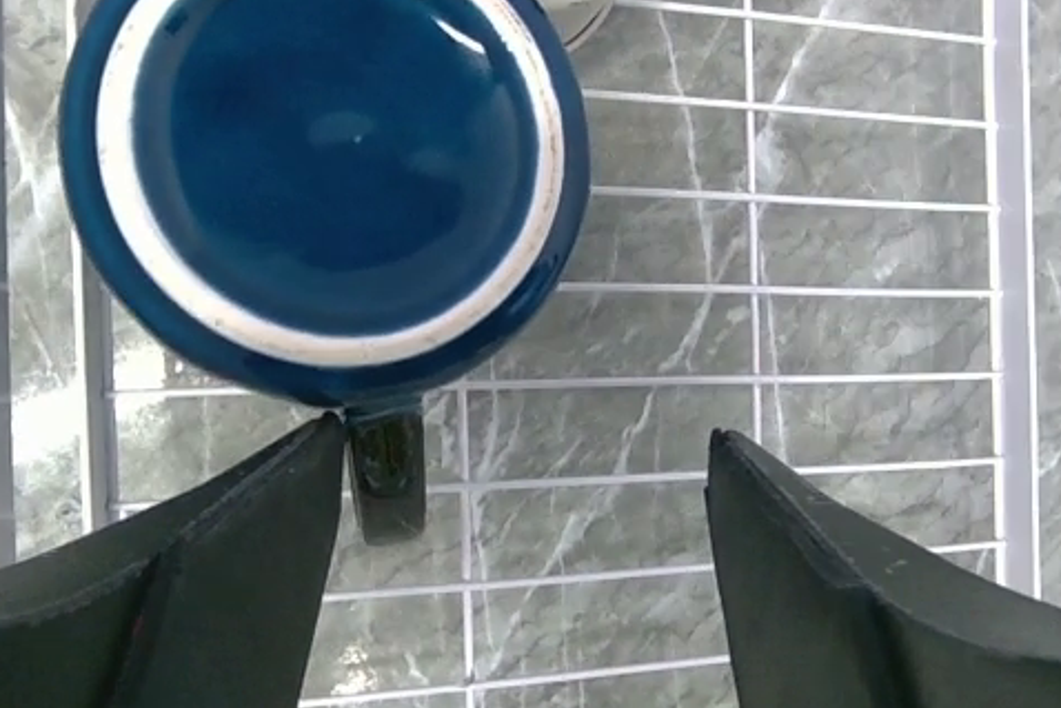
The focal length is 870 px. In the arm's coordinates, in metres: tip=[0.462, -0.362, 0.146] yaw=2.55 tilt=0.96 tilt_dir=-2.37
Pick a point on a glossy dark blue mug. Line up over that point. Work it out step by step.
Glossy dark blue mug: at (322, 118)
Going straight down, the gripper lands at: (427, 414)
Offset right in the image: about -0.034 m
Offset up in the image: about 0.051 m
Image right, in the arm's axes = (cos(yaw), sin(yaw)) = (cos(2.55), sin(2.55)) = (-0.830, 0.558)
Image up, in the arm's axes = (-sin(yaw), cos(yaw)) = (-0.558, -0.830)
Move = offset right * image right + offset up * image up = -0.034 * (-0.830, 0.558) + 0.051 * (-0.558, -0.830) = (0.000, -0.061) m
New position = tip + move = (0.462, -0.362) + (0.000, -0.061) = (0.462, -0.423) m
Distance to move = sqrt(0.000^2 + (-0.061)^2) = 0.061 m
Lined up already (within 0.02 m)? 0.061 >= 0.02, so no
